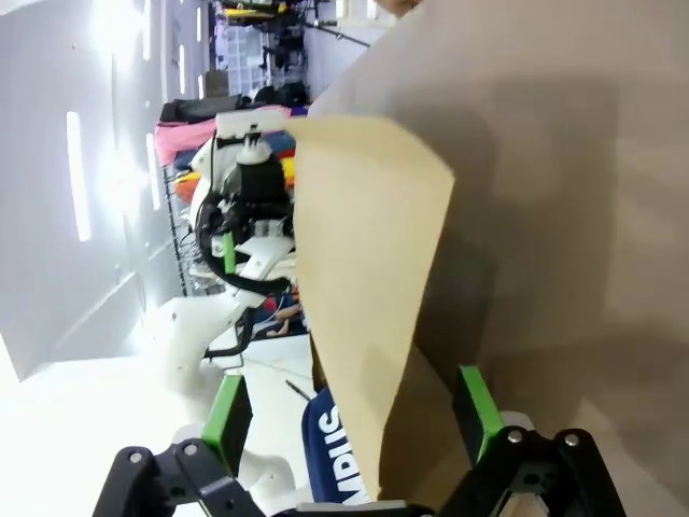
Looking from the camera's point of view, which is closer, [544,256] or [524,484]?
[524,484]

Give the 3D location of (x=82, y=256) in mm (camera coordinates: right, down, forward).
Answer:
(-2132, -84, 2653)

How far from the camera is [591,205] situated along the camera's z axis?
0.404 feet

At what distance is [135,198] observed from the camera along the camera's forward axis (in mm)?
3973

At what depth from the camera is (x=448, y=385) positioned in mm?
278

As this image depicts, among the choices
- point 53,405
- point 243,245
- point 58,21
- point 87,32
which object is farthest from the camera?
point 87,32

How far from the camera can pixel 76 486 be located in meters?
1.739

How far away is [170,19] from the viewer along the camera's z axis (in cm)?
492.9

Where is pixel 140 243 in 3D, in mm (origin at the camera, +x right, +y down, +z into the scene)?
(-2362, -268, 4056)

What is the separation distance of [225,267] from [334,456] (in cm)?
22.7

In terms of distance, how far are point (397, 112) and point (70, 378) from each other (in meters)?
2.176

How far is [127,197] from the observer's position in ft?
12.222

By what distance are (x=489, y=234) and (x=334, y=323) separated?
0.107 metres

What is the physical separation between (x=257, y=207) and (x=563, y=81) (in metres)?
0.362

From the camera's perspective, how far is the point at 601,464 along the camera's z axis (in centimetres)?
8.0

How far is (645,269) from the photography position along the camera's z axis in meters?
0.101

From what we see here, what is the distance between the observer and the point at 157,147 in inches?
66.87

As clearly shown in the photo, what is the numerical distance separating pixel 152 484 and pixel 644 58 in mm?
199

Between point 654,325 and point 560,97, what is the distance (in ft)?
0.301

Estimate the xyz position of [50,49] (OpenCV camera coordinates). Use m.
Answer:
(-2.229, -1.645, 1.973)

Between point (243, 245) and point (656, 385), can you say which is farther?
point (243, 245)

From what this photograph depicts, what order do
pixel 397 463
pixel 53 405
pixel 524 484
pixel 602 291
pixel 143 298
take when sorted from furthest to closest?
pixel 143 298, pixel 53 405, pixel 397 463, pixel 602 291, pixel 524 484

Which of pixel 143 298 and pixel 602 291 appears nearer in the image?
pixel 602 291
